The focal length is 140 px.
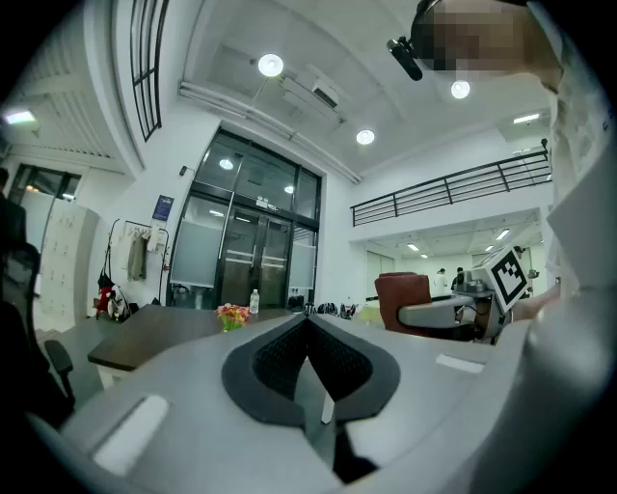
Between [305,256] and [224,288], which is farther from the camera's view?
[305,256]

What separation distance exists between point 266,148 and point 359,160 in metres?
3.199

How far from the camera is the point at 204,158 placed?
2.726m

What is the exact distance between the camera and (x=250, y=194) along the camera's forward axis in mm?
3386

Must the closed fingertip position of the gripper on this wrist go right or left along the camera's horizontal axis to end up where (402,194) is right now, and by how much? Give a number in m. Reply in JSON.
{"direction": "right", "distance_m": 2.835}

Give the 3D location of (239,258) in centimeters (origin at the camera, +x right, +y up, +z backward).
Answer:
(-151.5, -31.1, -302.7)

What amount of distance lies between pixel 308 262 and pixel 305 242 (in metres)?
0.601

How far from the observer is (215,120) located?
8.354ft

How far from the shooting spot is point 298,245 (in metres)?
4.035

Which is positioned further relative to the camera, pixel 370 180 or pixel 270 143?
pixel 370 180

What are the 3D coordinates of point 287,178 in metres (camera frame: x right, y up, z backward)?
(-0.625, 1.998, -4.167)

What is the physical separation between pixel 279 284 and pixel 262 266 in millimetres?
616

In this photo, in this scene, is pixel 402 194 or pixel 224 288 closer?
pixel 224 288

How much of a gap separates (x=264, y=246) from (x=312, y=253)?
4.945ft

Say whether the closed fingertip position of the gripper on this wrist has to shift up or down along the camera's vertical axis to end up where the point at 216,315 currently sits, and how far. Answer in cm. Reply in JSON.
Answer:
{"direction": "down", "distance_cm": 46.8}

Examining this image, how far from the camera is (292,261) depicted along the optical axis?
3.855 meters

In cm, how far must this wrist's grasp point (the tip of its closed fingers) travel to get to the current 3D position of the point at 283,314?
125.0

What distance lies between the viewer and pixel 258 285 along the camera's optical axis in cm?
321.3

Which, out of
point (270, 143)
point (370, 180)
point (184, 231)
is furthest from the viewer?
point (370, 180)

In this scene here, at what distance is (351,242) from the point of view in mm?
4966

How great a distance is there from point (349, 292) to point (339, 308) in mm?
653

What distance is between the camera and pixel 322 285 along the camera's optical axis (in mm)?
3947

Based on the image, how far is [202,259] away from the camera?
2560mm

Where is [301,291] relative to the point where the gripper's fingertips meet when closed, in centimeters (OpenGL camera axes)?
(-21.3, -131.1, -391.9)

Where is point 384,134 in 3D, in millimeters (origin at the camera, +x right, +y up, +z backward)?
(2312, 3348, -3545)

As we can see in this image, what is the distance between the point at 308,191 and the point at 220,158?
272.4 cm

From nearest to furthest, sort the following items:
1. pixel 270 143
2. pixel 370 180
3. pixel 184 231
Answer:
pixel 184 231
pixel 270 143
pixel 370 180
